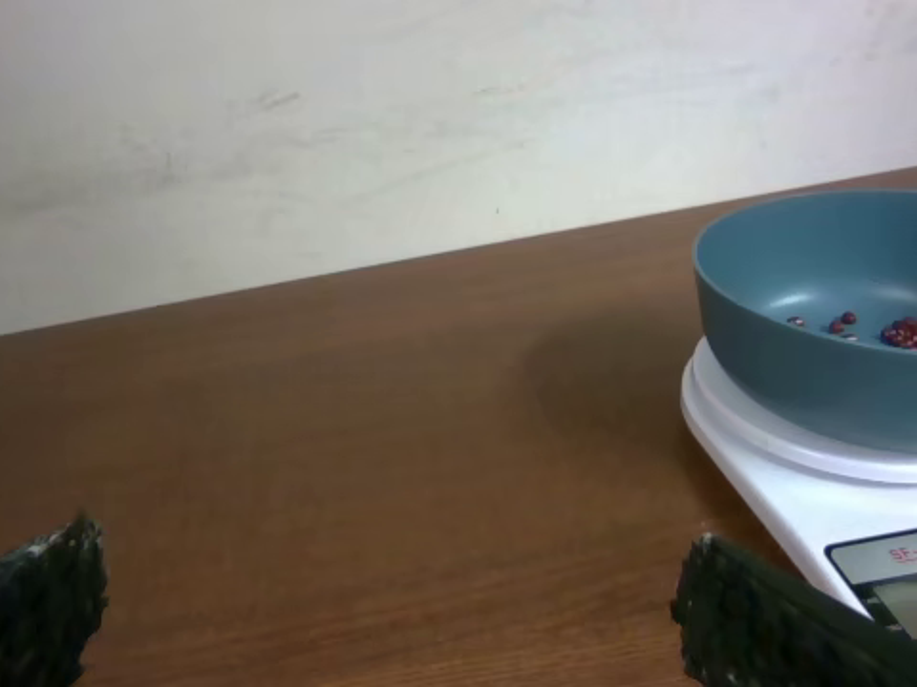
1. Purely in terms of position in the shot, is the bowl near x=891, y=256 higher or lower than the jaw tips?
The bowl near x=891, y=256 is higher in the shot.
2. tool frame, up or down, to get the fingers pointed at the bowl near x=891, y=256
You'd move down.
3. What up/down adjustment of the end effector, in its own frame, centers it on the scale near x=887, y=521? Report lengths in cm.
Move the gripper 10.5 centimetres down.
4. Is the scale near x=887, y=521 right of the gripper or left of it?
Right, as far as I can tell.
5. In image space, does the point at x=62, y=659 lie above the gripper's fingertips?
No.
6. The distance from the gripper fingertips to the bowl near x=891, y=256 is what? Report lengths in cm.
roughly 37.6 centimetres
